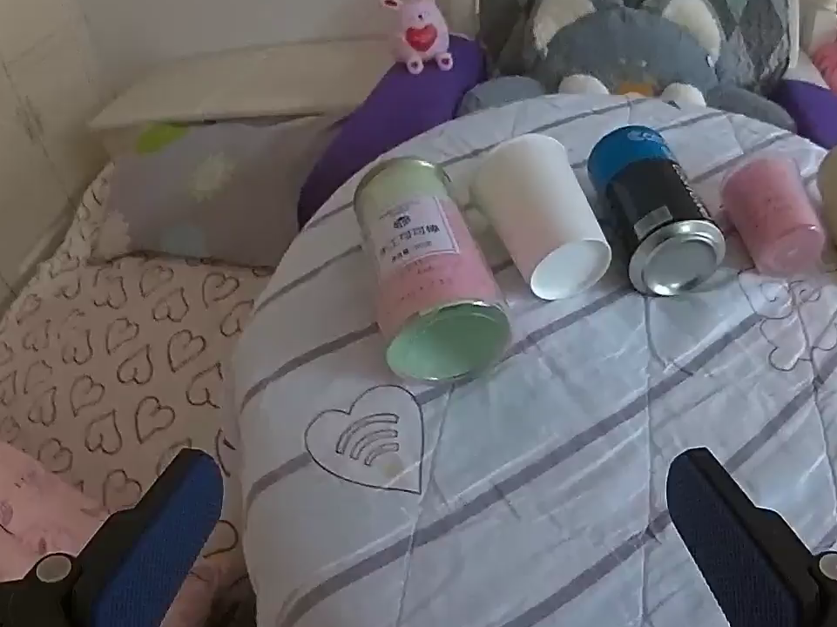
Operator: Would moving the gripper rightward in the image take it from the white paper cup at <528, 191> toward the pink cup at <769, 206>?
A: no B: yes
Robot: B
Operator: If they were matching objects, which would take up fewer pixels in this wrist-camera shot, the white paper cup at <528, 191> or the grey cat plush?
A: the white paper cup B: the grey cat plush
Robot: B
Operator: If you stood beside the camera facing the same way as the lens, which side is the grey cat plush on, right or left?
A: right B: left
Robot: A
Operator: If you had to point to where the grey cat plush is, would you point right or left of centre?
A: left B: right
Robot: B
Operator: Cutting away the image from the top down, is the pink cup at <769, 206> gone before the grey cat plush?
A: no B: yes
Robot: A
